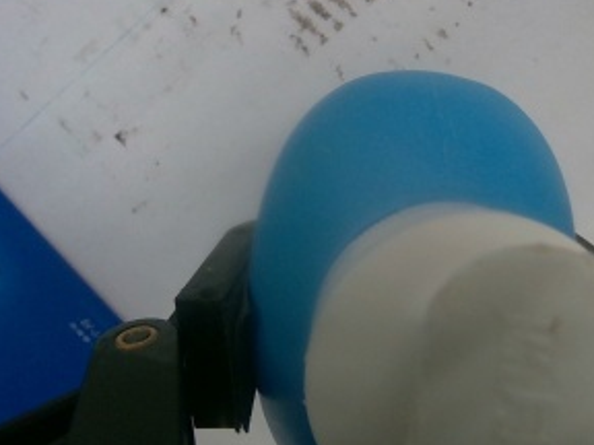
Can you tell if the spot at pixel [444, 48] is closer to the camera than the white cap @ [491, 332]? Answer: No
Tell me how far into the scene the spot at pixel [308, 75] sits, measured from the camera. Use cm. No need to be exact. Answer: 26 centimetres
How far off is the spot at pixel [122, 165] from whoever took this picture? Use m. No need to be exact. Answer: 0.28 metres
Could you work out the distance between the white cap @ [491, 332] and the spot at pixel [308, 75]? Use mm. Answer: 230 millimetres
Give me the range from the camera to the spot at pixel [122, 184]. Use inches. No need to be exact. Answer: 11 inches
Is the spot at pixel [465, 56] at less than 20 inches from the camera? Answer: Yes
